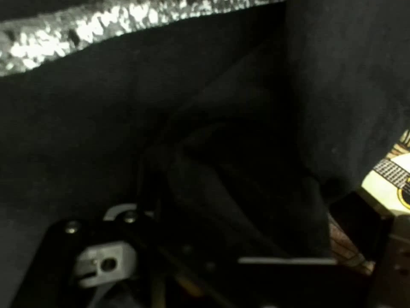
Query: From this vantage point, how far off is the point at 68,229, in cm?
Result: Roughly 10.0 cm from the viewpoint.
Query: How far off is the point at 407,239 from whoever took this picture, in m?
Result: That's 0.105 m.
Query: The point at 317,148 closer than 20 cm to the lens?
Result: Yep.
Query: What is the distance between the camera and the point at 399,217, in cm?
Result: It's about 12.3 cm away.
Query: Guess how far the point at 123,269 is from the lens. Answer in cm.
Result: The point at 123,269 sits about 11.2 cm away.
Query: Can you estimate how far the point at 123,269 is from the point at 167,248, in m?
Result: The distance is about 0.033 m.
